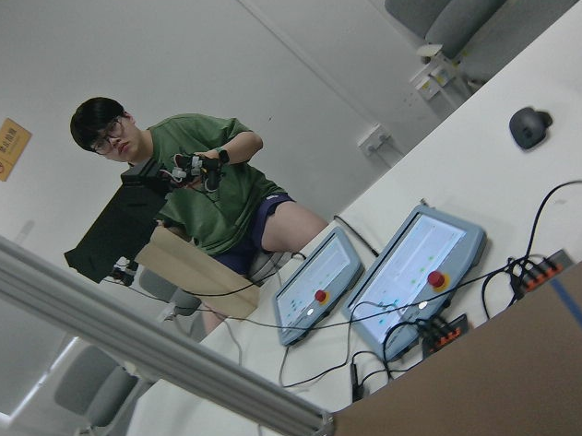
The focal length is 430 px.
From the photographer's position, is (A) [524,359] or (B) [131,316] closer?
(A) [524,359]

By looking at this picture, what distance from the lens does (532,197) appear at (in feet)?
2.332

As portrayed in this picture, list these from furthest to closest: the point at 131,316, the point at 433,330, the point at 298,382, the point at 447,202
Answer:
the point at 298,382
the point at 447,202
the point at 433,330
the point at 131,316

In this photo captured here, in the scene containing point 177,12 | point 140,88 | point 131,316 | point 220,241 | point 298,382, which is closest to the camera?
point 131,316

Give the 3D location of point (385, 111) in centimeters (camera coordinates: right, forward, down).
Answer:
(52.7, 238.8, -60.0)

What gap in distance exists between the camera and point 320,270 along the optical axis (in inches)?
45.97

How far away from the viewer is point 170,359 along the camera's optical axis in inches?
21.52

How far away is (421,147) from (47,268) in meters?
0.890

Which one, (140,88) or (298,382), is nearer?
(298,382)

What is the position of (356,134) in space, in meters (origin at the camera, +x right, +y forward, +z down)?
(0.379, 2.468, -0.486)

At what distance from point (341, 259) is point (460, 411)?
0.602 meters

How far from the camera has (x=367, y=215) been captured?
3.751ft

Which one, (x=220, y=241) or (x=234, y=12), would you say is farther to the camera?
(x=234, y=12)

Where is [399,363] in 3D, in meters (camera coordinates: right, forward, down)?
(0.195, 0.767, 0.262)

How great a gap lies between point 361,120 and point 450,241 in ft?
5.719

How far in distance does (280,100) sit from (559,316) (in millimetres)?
2054

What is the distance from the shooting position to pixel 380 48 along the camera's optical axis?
7.222ft

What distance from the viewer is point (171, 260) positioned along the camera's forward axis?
121.6 cm

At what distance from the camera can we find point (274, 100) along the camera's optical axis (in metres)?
2.349

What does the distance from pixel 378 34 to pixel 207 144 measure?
110.9 centimetres

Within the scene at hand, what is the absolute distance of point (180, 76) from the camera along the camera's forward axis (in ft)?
7.444

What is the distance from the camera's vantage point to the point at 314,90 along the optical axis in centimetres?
231.9

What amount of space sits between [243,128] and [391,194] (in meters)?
0.825
